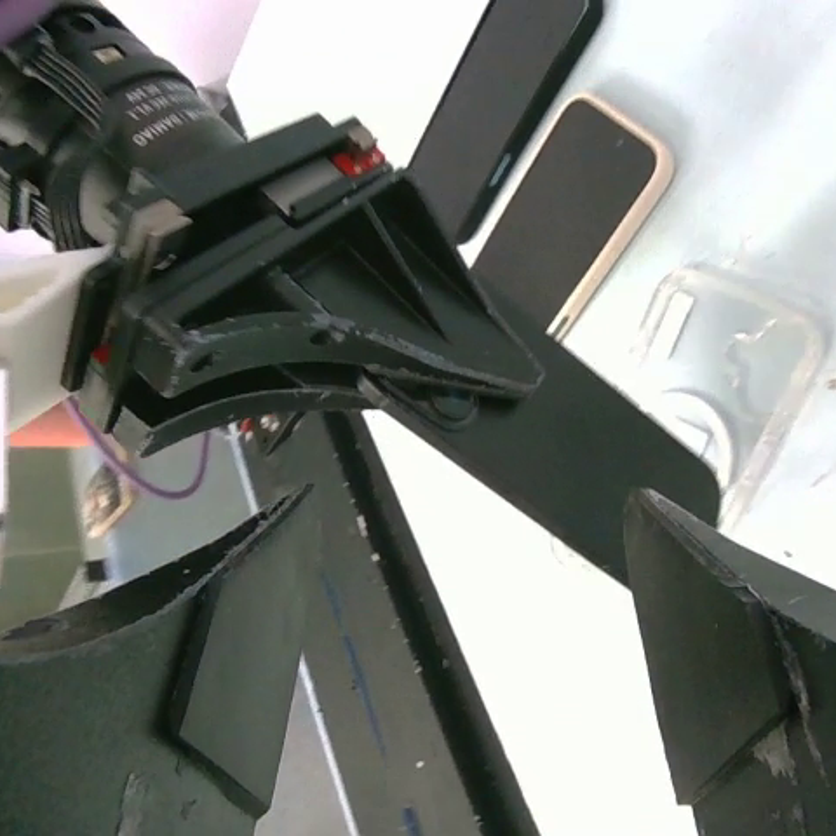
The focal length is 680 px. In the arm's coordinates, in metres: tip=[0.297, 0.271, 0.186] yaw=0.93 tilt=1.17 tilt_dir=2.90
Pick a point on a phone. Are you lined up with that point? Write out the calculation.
Phone: at (526, 44)
Going straight down, the gripper lands at: (767, 500)
Gap right in the picture ≈ -0.102 m
Gap up in the picture ≈ 0.240 m
Picture right, in the arm's axes = (cos(yaw), sin(yaw)) = (cos(0.93), sin(0.93)) = (0.598, 0.802)
Picture up, in the arm's axes = (-sin(yaw), cos(yaw)) = (-0.802, 0.598)
Move = gap right · picture right + gap up · picture up = -0.102 · (0.598, 0.802) + 0.240 · (-0.802, 0.598) = (-0.253, 0.062) m
Goal = tip + move = (0.297, 0.271) + (-0.253, 0.062) = (0.044, 0.333) m
Length of the move = √((-0.253)² + 0.062²) = 0.260 m
Lined up (within 0.02 m)? 0.260 ≥ 0.02, so no
